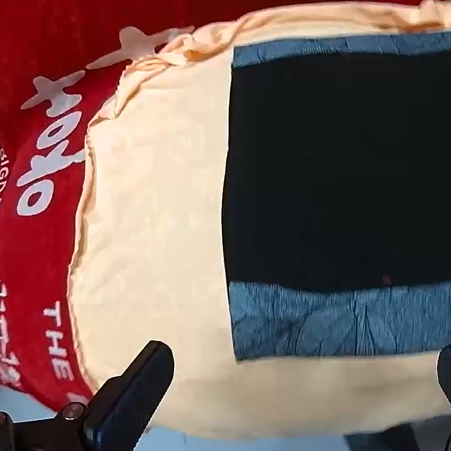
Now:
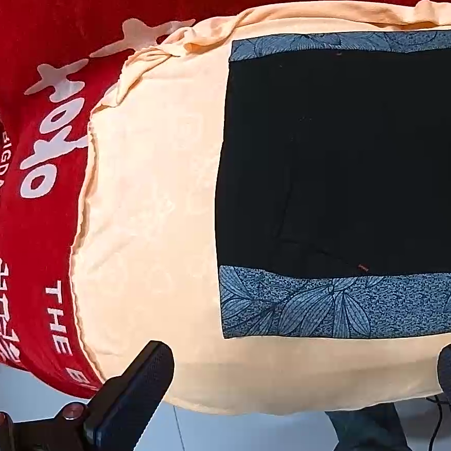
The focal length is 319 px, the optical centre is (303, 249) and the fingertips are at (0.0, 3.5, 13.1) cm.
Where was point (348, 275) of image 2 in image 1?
[370, 288]
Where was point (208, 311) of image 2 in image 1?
[217, 333]
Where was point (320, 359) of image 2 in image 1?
[342, 378]
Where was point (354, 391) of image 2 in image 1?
[378, 410]
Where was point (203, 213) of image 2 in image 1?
[208, 228]
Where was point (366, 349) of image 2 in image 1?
[391, 367]
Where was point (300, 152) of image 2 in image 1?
[312, 159]
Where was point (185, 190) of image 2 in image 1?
[188, 205]
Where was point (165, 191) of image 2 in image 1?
[167, 206]
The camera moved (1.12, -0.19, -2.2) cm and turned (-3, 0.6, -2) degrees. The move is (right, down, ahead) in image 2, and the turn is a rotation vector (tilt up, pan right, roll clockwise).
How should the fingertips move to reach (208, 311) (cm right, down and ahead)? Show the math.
Same point in image 1: (217, 333)
Lens distortion: small
Without the rotation = (217, 333) rotated by (3, -0.6, 2) degrees = (212, 313)
Shift in x = 212 − 208 = 4 px, too small to triangulate
Depth by eye ≈ 29.4 cm
Right of the camera ≈ -9.1 cm
Down from the camera ≈ 5.9 cm
From the fingertips = (right, down, depth) − fingertips = (-9.1, 5.9, 29.4) − (0.0, 3.5, 13.1) = (-9.1, 2.4, 16.3) cm
Would closing now pinch that exact spot? no
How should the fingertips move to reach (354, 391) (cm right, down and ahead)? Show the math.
Same point in image 1: (378, 410)
Lens distortion: too large to triangulate
Depth by eye ≈ 29.7 cm
Right of the camera ≈ 5.1 cm
Down from the camera ≈ 14.3 cm
From the fingertips = (right, down, depth) − fingertips = (5.1, 14.3, 29.7) − (0.0, 3.5, 13.1) = (5.1, 10.8, 16.6) cm
Would closing now pinch that exact spot? no
